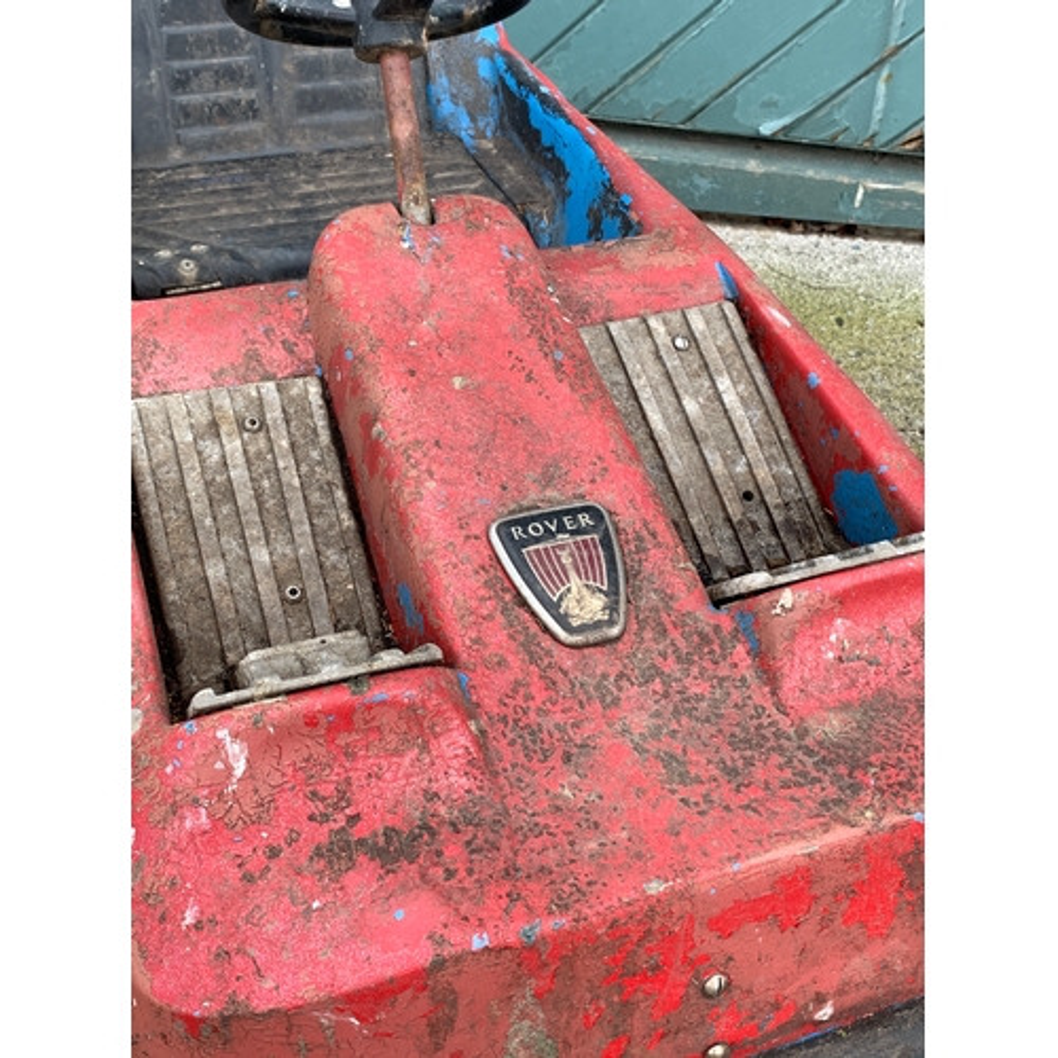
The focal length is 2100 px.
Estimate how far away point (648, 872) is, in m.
1.264
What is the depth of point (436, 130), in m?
2.095
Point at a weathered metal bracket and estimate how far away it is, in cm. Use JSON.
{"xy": [314, 680], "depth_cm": 130.6}
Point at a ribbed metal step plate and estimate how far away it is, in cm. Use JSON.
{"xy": [246, 525], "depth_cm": 151.2}
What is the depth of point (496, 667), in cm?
134.3
